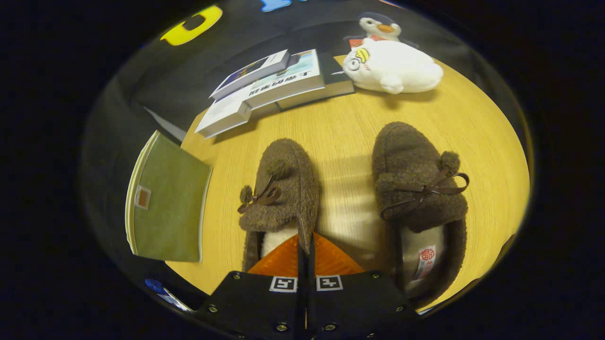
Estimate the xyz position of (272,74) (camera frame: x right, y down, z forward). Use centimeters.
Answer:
(-7.9, -26.9, 27.7)

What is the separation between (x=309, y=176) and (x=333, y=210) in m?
0.060

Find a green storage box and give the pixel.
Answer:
[165,203]

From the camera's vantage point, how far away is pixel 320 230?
175 millimetres

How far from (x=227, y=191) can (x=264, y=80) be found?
0.913ft

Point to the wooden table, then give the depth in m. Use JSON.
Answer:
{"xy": [350, 122], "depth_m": 0.223}

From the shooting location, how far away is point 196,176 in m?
0.265

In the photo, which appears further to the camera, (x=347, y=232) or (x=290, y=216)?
(x=347, y=232)

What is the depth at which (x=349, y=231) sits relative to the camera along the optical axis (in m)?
0.163

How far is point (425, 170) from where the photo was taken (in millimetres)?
100

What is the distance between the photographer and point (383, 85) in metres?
0.174

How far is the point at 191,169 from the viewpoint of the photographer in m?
0.252

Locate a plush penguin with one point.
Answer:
[380, 26]

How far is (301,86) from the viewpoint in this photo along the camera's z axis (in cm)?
22.9

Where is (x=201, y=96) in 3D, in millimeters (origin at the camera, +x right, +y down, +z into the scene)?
(-528, -460, 545)

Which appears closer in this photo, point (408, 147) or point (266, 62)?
point (408, 147)

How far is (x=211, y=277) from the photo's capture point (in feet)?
0.656

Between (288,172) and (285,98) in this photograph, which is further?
(285,98)

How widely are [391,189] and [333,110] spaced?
0.196 meters

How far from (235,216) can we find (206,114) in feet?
1.081

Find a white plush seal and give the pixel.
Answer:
[393, 66]
